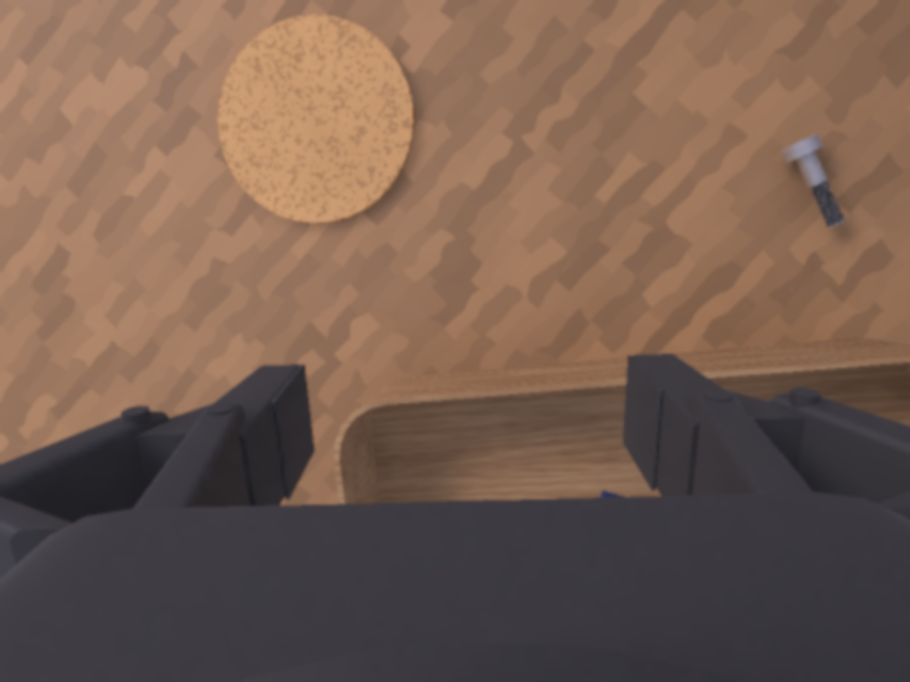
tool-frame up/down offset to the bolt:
5 cm up
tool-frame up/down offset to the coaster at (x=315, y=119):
8 cm up
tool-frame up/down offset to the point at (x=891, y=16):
12 cm up
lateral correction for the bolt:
16 cm right
